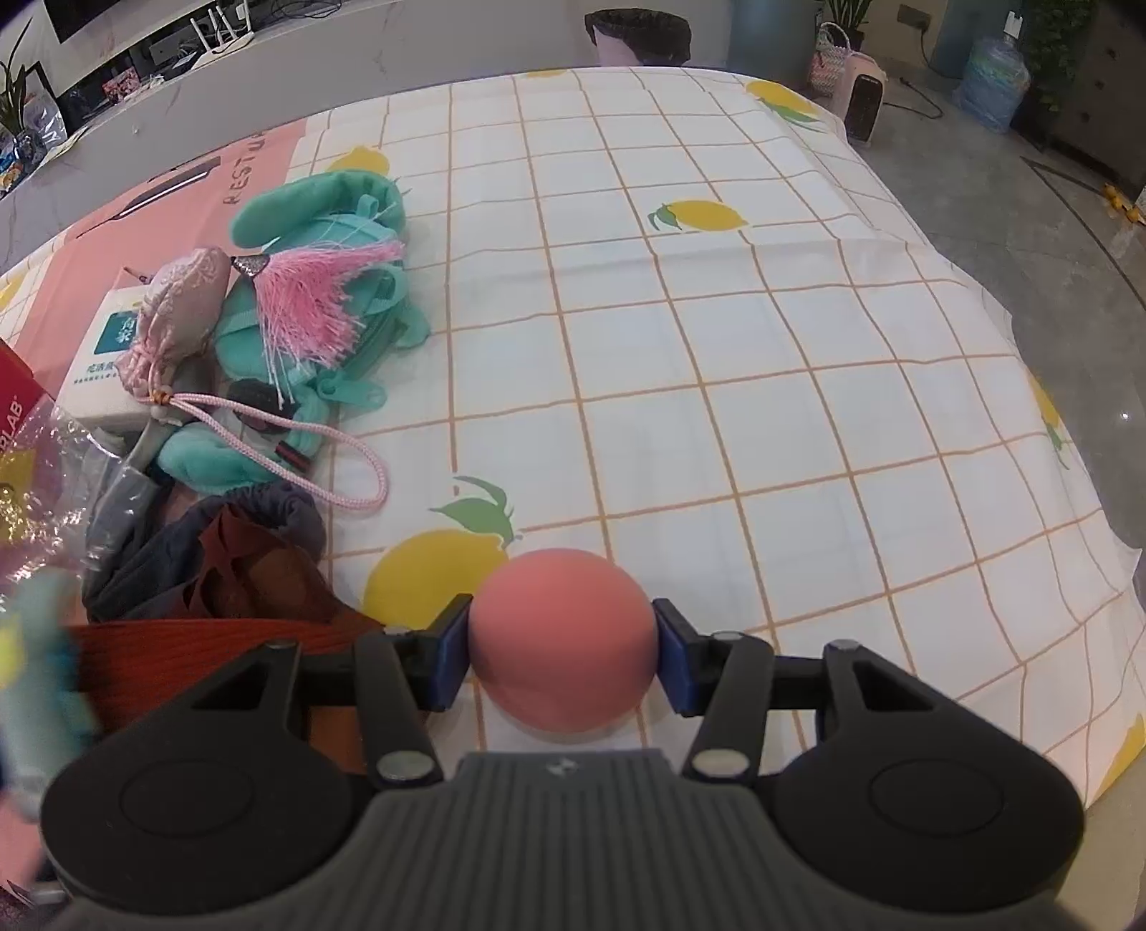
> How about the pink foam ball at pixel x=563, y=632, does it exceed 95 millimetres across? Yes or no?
No
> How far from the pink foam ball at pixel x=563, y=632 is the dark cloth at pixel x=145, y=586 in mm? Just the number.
174
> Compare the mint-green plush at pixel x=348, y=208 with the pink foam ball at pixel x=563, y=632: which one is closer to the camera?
pink foam ball
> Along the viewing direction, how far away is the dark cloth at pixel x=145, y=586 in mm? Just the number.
164
